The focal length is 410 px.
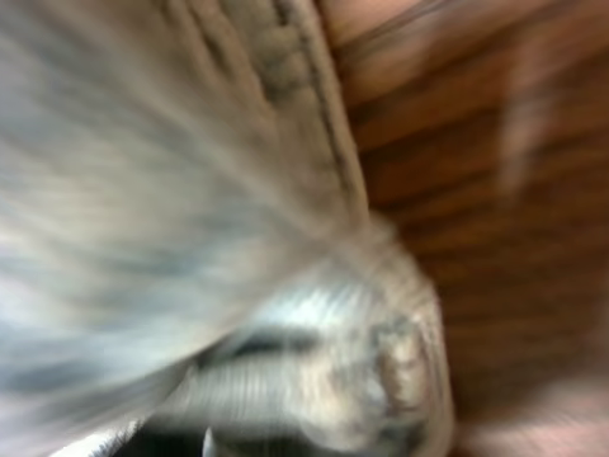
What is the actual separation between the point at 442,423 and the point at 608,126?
6.1 cm

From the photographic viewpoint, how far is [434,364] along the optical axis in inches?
3.23

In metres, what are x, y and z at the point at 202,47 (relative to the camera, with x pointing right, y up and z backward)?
(-0.016, 0.028, -0.062)

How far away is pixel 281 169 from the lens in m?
0.07

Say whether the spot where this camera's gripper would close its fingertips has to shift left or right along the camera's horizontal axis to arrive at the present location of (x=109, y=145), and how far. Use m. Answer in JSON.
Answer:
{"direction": "left", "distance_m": 0.020}

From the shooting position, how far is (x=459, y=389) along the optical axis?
86 millimetres

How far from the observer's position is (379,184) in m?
0.08

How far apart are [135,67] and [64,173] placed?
0.063 feet

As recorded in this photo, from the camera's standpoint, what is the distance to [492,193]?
0.231 ft

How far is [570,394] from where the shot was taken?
0.08m

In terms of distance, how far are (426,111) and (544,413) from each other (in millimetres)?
61

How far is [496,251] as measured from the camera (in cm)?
7.4

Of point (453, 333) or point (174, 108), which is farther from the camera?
point (453, 333)

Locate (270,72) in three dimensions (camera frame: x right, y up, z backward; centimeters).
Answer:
(-0.6, 2.6, -6.8)

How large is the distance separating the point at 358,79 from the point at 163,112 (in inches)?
1.30

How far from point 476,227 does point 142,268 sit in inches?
2.25

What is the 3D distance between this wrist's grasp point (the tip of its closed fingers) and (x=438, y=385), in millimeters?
38

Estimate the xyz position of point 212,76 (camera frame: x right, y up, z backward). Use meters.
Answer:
(-0.014, 0.024, -0.063)

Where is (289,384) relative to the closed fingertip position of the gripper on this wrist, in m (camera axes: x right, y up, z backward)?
(0.007, 0.004, 0.015)

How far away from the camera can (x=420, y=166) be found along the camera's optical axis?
73mm

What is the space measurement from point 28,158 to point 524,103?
7.5cm

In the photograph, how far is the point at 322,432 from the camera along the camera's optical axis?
3.20 inches

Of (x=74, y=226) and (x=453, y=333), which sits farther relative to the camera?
(x=453, y=333)
